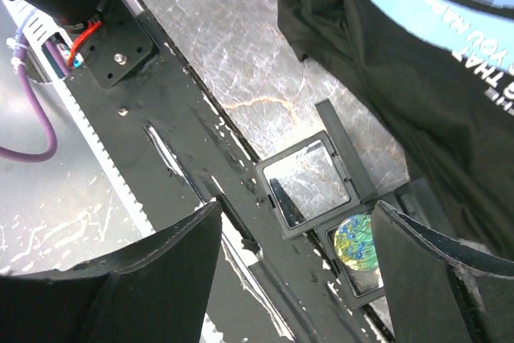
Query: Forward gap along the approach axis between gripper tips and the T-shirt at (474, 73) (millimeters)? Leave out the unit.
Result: 134
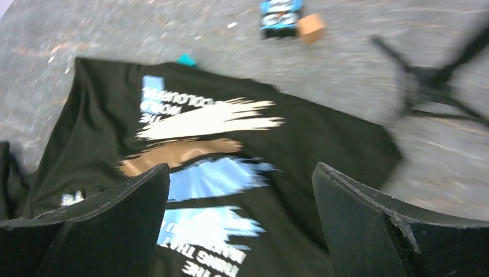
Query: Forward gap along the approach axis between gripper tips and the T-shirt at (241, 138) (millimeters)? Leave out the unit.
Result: 115
